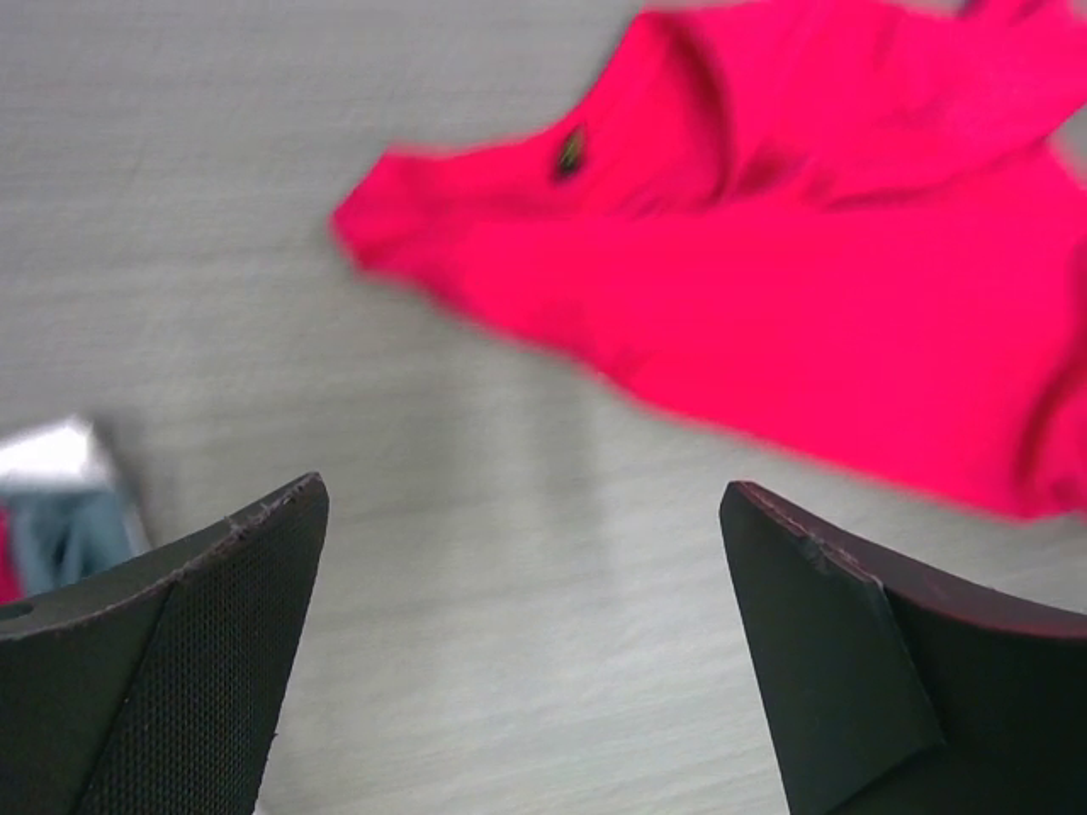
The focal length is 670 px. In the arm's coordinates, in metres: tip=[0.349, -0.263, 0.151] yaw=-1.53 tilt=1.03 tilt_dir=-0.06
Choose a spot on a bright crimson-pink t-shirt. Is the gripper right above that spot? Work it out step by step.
Bright crimson-pink t-shirt: at (802, 221)
Spot straight below the gripper: (477, 500)
Offset right in the picture: about 0.140 m
Offset up in the picture: about 0.122 m
Picture right, in the arm's axes = (cos(yaw), sin(yaw)) = (cos(-1.53), sin(-1.53)) = (0.041, -0.999)
Picture up, in the arm's axes = (-sin(yaw), cos(yaw)) = (0.999, 0.041)
Move = offset right * picture right + offset up * picture up = 0.140 * (0.041, -0.999) + 0.122 * (0.999, 0.041) = (0.128, -0.135) m
New position = tip + move = (0.349, -0.263) + (0.128, -0.135) = (0.477, -0.398) m
Distance to move = sqrt(0.128^2 + (-0.135)^2) = 0.186 m
Lined up (within 0.02 m)? 0.186 >= 0.02, so no
